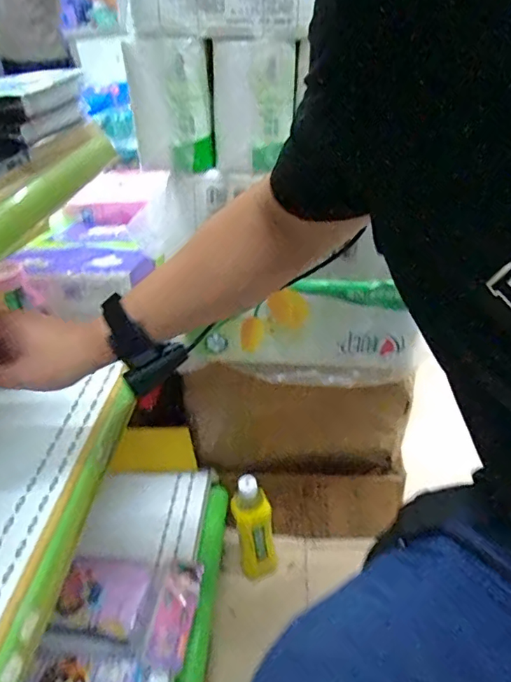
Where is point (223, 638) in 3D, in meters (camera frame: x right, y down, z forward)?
(-0.052, 0.491, 0.839)

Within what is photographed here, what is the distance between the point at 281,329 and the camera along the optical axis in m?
0.705

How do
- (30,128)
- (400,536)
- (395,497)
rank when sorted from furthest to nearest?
(395,497), (30,128), (400,536)

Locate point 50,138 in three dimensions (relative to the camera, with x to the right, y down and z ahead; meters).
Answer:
(-0.205, -0.203, 0.511)

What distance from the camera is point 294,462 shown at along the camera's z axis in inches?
36.37

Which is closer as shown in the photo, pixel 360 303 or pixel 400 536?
pixel 400 536

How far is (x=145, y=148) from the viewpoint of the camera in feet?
1.897

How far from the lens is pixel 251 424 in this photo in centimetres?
88.5

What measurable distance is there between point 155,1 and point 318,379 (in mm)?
499

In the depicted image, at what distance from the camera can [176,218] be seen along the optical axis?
2.034ft

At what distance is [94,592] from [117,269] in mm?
453

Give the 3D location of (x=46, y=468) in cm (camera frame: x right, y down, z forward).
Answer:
(-22.7, 13.9, 55.4)

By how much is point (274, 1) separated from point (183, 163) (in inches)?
7.24

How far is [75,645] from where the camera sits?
2.132 feet

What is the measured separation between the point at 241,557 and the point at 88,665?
344 mm

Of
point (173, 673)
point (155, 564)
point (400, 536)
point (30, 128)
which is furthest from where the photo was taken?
point (155, 564)

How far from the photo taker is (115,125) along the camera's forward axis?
1127 mm

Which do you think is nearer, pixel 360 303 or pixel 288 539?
pixel 360 303

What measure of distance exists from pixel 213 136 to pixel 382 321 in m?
0.318

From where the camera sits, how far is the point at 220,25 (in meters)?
0.518

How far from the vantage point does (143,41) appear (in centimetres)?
52.6

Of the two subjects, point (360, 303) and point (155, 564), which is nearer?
point (360, 303)

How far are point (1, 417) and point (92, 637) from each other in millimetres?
307
